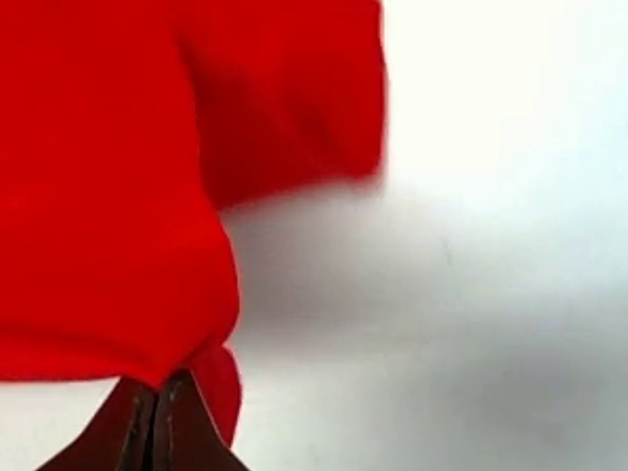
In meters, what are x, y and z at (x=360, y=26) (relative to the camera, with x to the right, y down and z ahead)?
(0.016, -0.078, 0.322)

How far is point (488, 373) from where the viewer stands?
0.33 m

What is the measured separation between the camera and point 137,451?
3.97 inches

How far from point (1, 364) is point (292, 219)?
144mm

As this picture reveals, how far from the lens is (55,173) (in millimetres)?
334

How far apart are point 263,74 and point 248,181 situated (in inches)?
1.65

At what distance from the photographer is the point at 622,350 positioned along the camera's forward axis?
1.061 ft

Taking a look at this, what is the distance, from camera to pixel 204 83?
1.076 feet

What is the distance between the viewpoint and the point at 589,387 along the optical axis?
326mm

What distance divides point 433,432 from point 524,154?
0.370ft

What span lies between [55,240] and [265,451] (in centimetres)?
12.5

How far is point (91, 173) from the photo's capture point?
33.3cm

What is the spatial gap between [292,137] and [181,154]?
4.5 cm

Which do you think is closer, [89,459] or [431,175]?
[89,459]

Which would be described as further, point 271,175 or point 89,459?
point 271,175

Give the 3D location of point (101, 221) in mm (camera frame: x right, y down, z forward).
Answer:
(-88, -6, 333)

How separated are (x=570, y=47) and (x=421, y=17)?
54mm

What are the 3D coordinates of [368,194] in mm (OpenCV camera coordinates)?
(20, -15, 328)

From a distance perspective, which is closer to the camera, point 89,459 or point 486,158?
point 89,459

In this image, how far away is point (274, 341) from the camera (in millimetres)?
337

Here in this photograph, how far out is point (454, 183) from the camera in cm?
32.4
